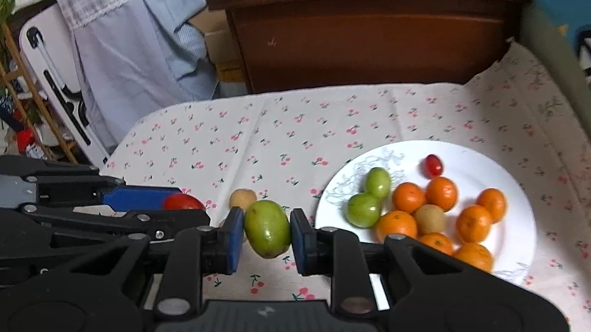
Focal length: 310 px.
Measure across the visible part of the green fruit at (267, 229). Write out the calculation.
Real size ≈ 2.7 cm
Opposite edges: (258, 200), (277, 257)
Size in pixels = √((277 − 258)² + (257 − 200)²) = 60 px
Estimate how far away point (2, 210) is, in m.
0.116
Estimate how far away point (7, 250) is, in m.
0.089
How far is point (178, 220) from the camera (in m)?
0.168
